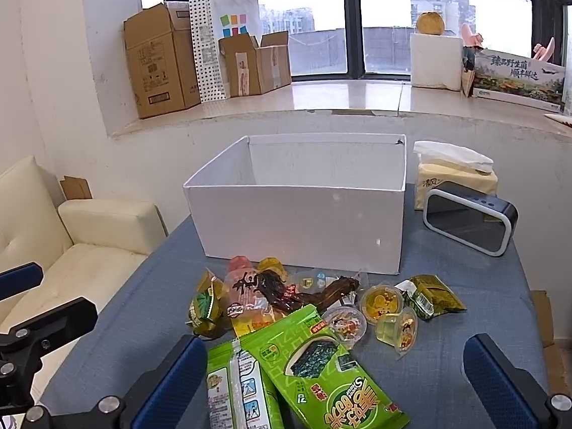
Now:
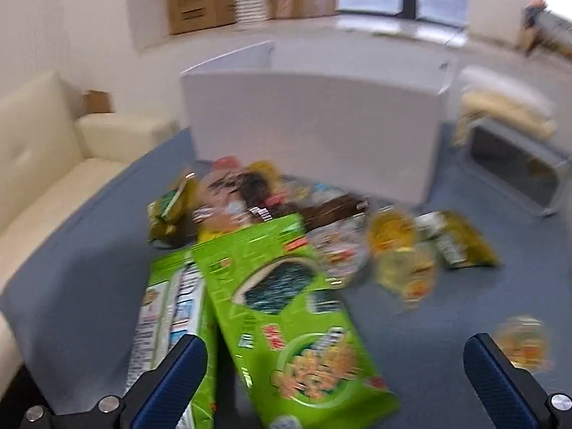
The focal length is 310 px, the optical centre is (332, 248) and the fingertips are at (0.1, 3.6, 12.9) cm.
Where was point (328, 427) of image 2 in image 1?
out of view
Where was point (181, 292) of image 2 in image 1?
[242, 374]
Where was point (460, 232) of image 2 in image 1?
[430, 292]
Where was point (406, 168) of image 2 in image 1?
[380, 242]
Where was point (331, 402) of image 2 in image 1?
[365, 425]
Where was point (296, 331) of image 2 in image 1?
[333, 386]
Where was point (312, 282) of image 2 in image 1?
[336, 351]
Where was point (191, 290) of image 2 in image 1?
[250, 371]
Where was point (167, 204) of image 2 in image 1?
[207, 308]
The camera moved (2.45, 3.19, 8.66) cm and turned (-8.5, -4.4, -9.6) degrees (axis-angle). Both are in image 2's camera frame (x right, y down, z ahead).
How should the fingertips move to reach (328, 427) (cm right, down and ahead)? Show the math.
Match in image 1: out of view, so can't triangulate
Depth by eye ≈ 14.8 cm
Right of the camera ≈ -0.2 cm
Down from the camera ≈ 9.7 cm
From the fingertips = (right, down, depth) - fingertips = (-0.2, 9.7, 14.8) - (0.1, 3.6, 12.9) = (-0.3, 6.1, 1.9) cm
Between the fingers? no
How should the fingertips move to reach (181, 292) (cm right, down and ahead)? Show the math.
Match in image 1: (242, 374)
Lens distortion: large, but it mostly cancels out here
Corrected for the turn = (242, 374) rotated by (8.5, 4.4, 9.6) degrees = (256, 308)
Parallax in x = 256 - 181 = 75 px
Pixels from centre = 256 - 332 = -76 px
Depth = (focal length * move right - pixels from centre * move ahead) / parallax = (310 * 2.45 - (-76) * 8.66) / 75 = (759.5 - (-658.16)) / 75 = 1417.66 / 75 = 18.9 cm
Right of the camera ≈ -10.1 cm
Down from the camera ≈ 2.9 cm
From the fingertips = (right, down, depth) - fingertips = (-10.1, 2.9, 18.9) - (0.1, 3.6, 12.9) = (-10.2, -0.7, 6.0) cm
Between the fingers? no
